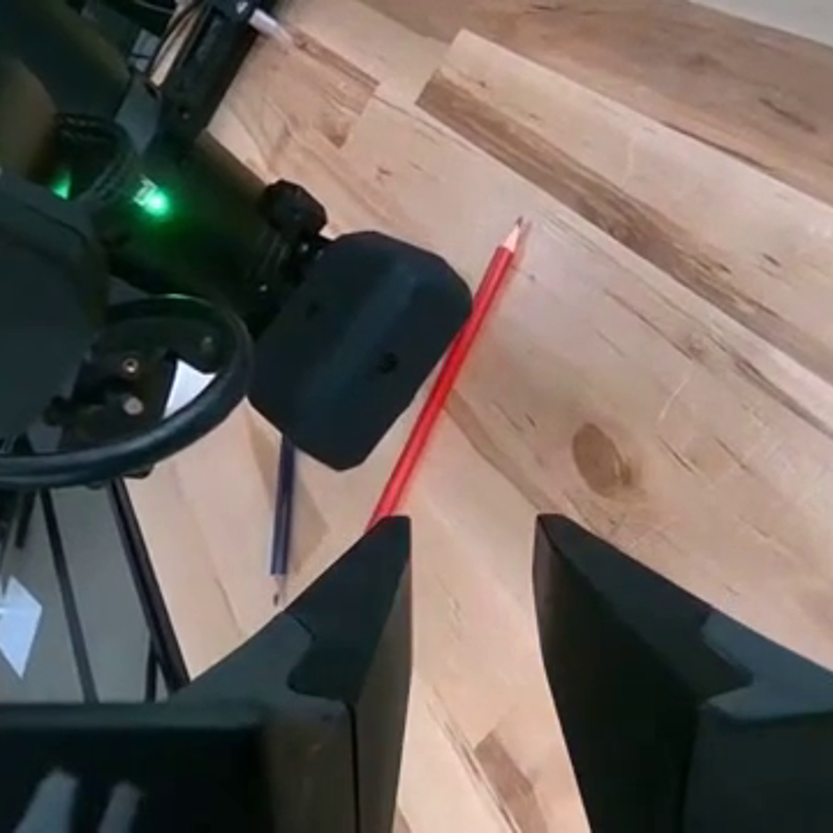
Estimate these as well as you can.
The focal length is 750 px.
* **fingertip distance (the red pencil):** 23.2 centimeters
